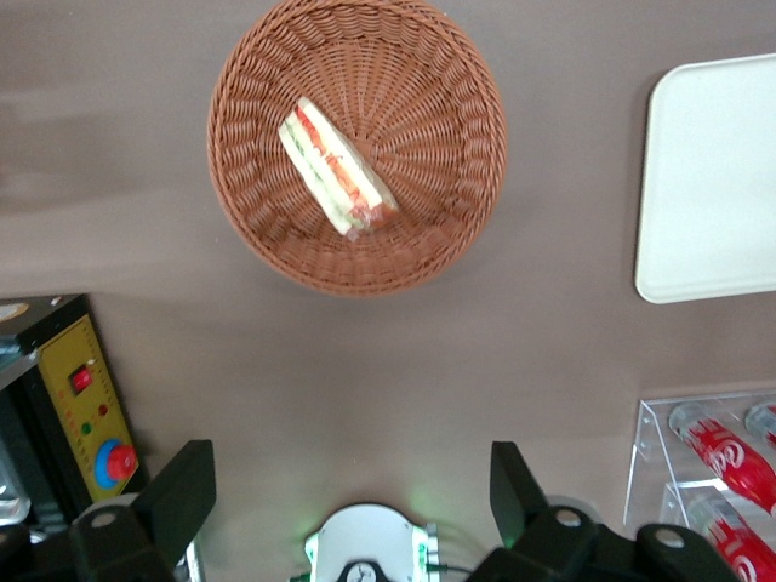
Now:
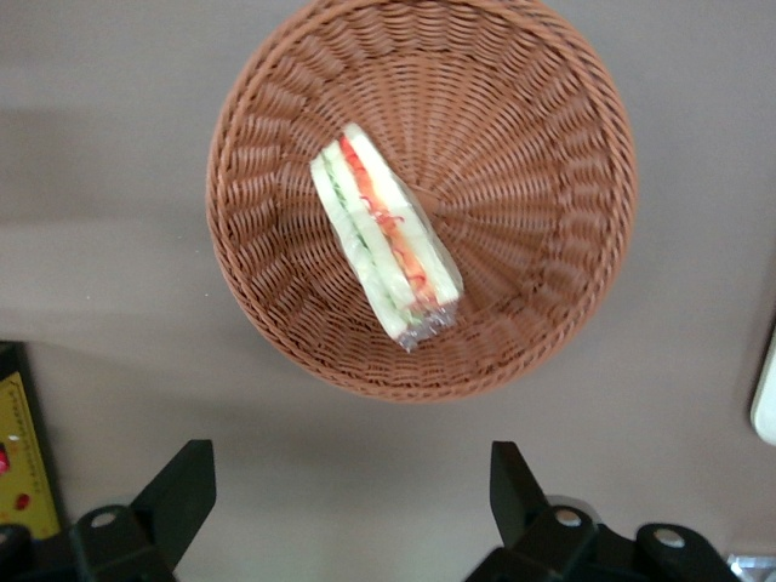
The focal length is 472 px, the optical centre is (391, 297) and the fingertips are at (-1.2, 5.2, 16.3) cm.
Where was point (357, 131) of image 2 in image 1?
[306, 102]
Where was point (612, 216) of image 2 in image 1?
[492, 140]
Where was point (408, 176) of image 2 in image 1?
[347, 130]
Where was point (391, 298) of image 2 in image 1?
[339, 209]
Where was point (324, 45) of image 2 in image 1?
[276, 44]
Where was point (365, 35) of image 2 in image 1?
[303, 34]
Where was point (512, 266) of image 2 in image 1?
[434, 188]
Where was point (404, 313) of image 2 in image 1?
[348, 217]
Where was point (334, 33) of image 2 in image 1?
[281, 35]
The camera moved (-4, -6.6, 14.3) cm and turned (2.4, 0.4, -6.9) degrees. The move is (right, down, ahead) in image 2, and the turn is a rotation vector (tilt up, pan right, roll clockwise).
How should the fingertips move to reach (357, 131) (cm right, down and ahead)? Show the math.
In image 1: (306, 102)
Lens distortion: small
Corrected for the turn = (306, 102) rotated by (-2.4, -0.4, 6.9) degrees = (327, 116)
Parallax in x = 327 - 357 = -30 px
Pixels from centre = 327 - 391 = -64 px
Depth = (focal length * move right - pixels from centre * move ahead) / parallax = (472 * (-4) - (-64) * 14.3) / (-30) = (-1888 - (-915.2)) / (-30) = -972.8 / (-30) = 32.4 cm
Right of the camera = (x - centre x) * depth / focal length = (357 - 391) * 32.4 / 472 = -2.3 cm
Down from the camera = (y - centre y) * depth / focal length = (131 - 297) * 32.4 / 472 = -11.4 cm
From the fingertips = (right, down, depth) - fingertips = (-2.3, -11.4, 32.4) - (-1.2, 5.2, 16.3) = (-1.1, -16.6, 16.1) cm
Between the fingers? no
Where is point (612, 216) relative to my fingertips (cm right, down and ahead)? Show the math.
In image 1: (492, 140)
Lens distortion: small
Corrected for the turn = (492, 140) rotated by (-2.4, -0.4, 6.9) degrees = (504, 175)
Parallax in x = 504 - 612 = -108 px
Pixels from centre = 504 - 391 = 113 px
Depth = (focal length * move right - pixels from centre * move ahead) / parallax = (472 * (-4) - 113 * 14.3) / (-108) = (-1888 - 1615.9) / (-108) = -3503.9 / (-108) = 32.4 cm
Right of the camera ~ 15.4 cm
Down from the camera ~ -5.6 cm
From the fingertips = (right, down, depth) - fingertips = (15.4, -5.6, 32.4) - (-1.2, 5.2, 16.3) = (16.6, -10.8, 16.1) cm
Between the fingers? no
